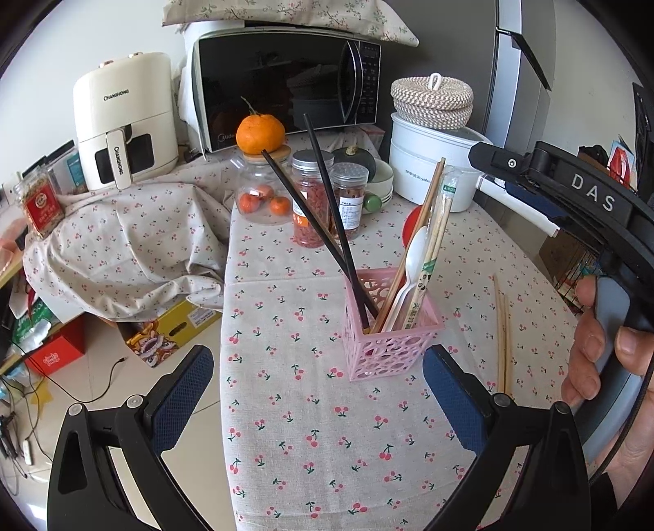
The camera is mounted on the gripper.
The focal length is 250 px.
The spot at (141, 328) has a depth from the camera of 491 millimeters.
The spot at (122, 344) has a depth from the camera of 575 millimeters.
In camera coordinates, the spot at (133, 115) has a depth of 304 millimeters.
The depth of the spot at (413, 430) is 214 millimeters.
The range from the camera to the spot at (496, 313) is 318 millimeters.
In this image, the depth of the spot at (303, 313) is roughly 319 millimeters.
